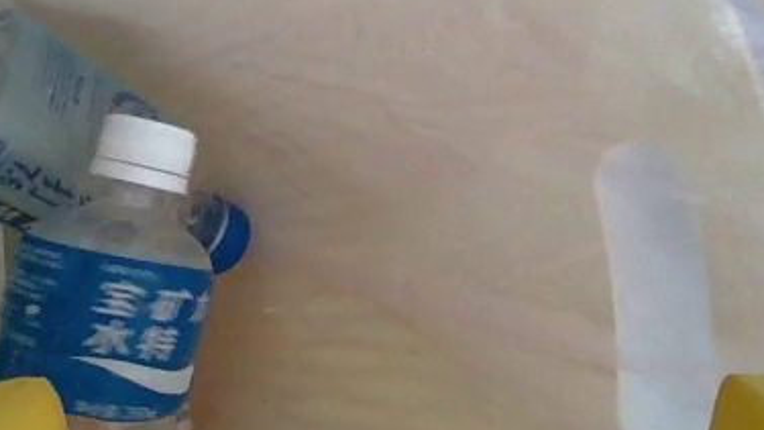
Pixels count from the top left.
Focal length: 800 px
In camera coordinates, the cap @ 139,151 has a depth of 0.247 m.
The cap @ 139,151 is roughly 0.020 m across.
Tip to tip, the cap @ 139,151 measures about 0.029 m.
